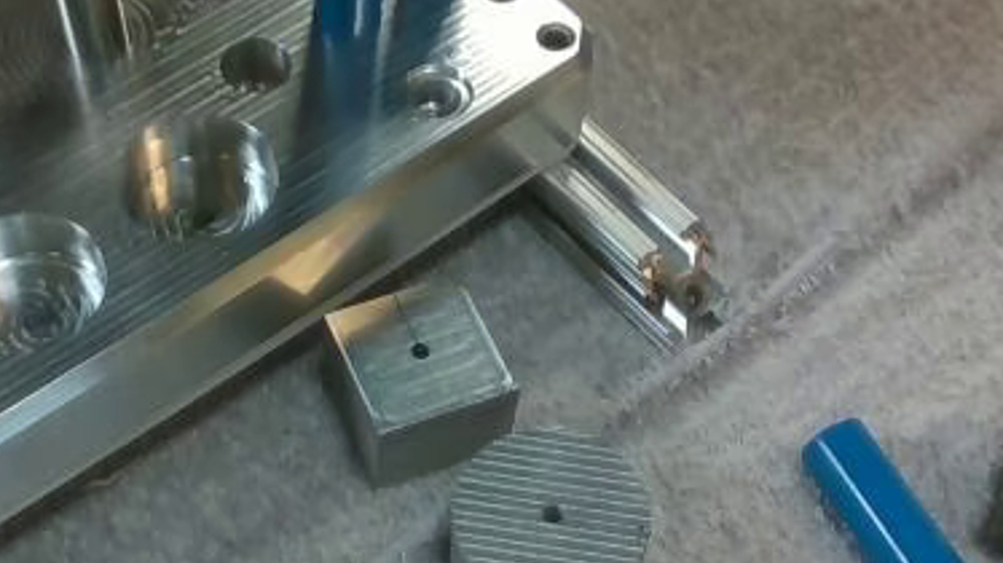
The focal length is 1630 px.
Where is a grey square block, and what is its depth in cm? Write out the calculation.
Position in the image: (427, 392)
Edge pixels: (341, 409), (497, 350)
Apparent span = √((497 - 341)² + (409 - 350)²) = 167 px
Physical span ≈ 4.3 cm
Depth = focal length × physical span / apparent span = 1630 × 4.3 / 167 = 42.0 cm
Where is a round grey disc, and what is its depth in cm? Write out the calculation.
Position in the image: (553, 508)
Edge pixels: (451, 541), (647, 541)
Apparent span = 647 - 451 = 196 px
Physical span ≈ 4.7 cm
Depth = focal length × physical span / apparent span = 1630 × 4.7 / 196 = 39.1 cm
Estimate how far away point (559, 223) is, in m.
0.463
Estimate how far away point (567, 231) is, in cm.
46.3
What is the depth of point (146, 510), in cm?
43.1
